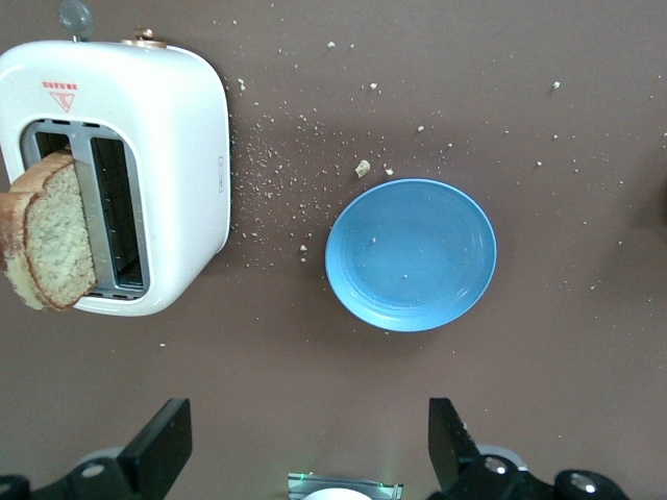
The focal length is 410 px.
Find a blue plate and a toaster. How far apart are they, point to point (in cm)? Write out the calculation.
Blue plate: pixel (411, 257), depth ≈ 48.8 cm
Toaster: pixel (138, 106), depth ≈ 28.2 cm
Offset across the image ≈ 25.4 cm
Depth offset = 48.8 - 28.2 = 20.6 cm
Straight-line distance = sqrt(offset across the image^2 + depth offset^2) = sqrt(25.4^2 + 20.6^2) = 32.7 cm
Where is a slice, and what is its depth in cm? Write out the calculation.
Location: (45, 245)
Edge pixels: (28, 169), (55, 309)
Size in pixels = sqrt((55 - 28)^2 + (309 - 169)^2) = 143 px
Real size ≈ 10.1 cm
Depth = focal length * real size / size in pixels = 410 * 10.1 / 143 = 29.0 cm
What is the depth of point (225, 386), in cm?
60.3
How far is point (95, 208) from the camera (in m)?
0.32
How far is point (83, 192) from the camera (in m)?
0.31
